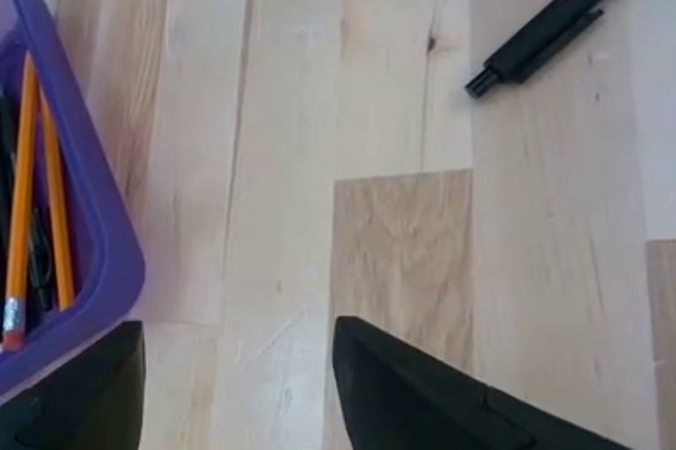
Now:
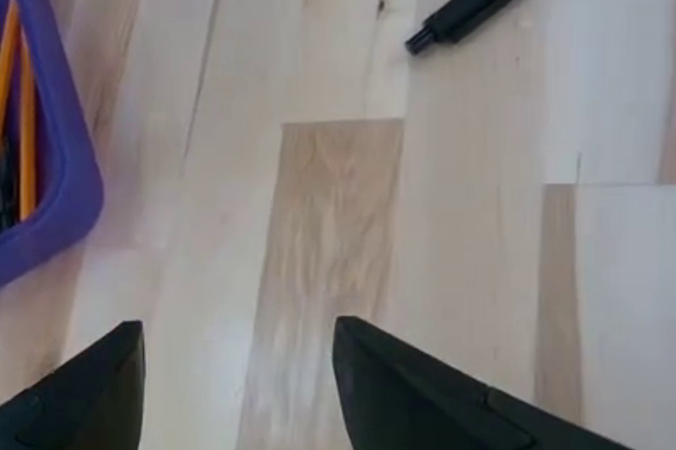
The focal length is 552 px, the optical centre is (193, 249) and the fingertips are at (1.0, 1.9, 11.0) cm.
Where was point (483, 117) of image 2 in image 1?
[564, 165]
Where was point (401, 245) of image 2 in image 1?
[483, 313]
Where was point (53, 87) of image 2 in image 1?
[82, 158]
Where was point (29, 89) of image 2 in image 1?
[54, 152]
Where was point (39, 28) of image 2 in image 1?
[61, 92]
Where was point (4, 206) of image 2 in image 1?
[40, 280]
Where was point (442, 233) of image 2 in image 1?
[530, 299]
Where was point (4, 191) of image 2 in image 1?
[38, 263]
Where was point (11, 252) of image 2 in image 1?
[54, 340]
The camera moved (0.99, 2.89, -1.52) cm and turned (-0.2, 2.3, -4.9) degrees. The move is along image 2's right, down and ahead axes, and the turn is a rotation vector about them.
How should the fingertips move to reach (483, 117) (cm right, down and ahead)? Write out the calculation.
In image 1: (564, 165)
Lens distortion: small
With the camera's turn undone = (564, 165) rotated by (0.2, -2.3, 4.9) degrees = (539, 195)
Shift in y = 195 - 117 = 78 px
Pixels from centre = 195 - 249 = -54 px
Depth = (focal length × move down - pixels from centre × move ahead) / shift = (552 × 2.89 - (-54) × (-1.52)) / 78 = (1595.28 - 82.08) / 78 = 1513.2 / 78 = 19.4 cm
Right of the camera = (x - centre x) × depth / focal length = (483 - 193) × 19.4 / 552 = 10.2 cm
Down from the camera = (y - centre y) × depth / focal length = (117 - 249) × 19.4 / 552 = -4.6 cm
Offset = (right, down, depth) - fingertips = (10.2, -4.6, 19.4) - (1.0, 1.9, 11.0) = (9.2, -6.5, 8.4) cm
Between the fingers? no
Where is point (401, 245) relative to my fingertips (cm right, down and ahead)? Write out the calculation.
In image 1: (483, 313)
Lens distortion: small
With the camera's turn undone = (483, 313) rotated by (0.2, -2.3, 4.9) degrees = (449, 333)
Shift in y = 333 - 245 = 88 px
Pixels from centre = 333 - 249 = 84 px
Depth = (focal length × move down - pixels from centre × move ahead) / shift = (552 × 2.89 - 84 × (-1.52)) / 88 = (1595.28 - (-127.68)) / 88 = 1722.96 / 88 = 19.6 cm
Right of the camera = (x - centre x) × depth / focal length = (401 - 193) × 19.6 / 552 = 7.4 cm
Down from the camera = (y - centre y) × depth / focal length = (245 - 249) × 19.6 / 552 = -0.1 cm
Offset = (right, down, depth) - fingertips = (7.4, -0.1, 19.6) - (1.0, 1.9, 11.0) = (6.4, -2.0, 8.6) cm
Between the fingers? no
